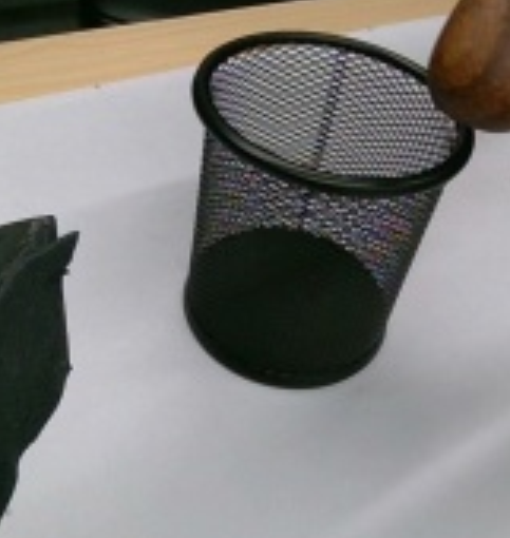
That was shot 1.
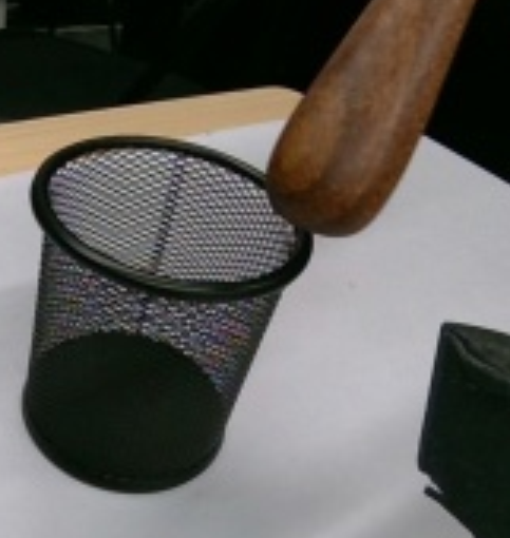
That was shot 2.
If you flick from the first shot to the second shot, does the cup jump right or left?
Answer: Left.
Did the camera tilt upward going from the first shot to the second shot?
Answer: Yes.
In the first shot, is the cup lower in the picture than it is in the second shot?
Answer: No.
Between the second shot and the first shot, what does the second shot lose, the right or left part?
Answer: Left.
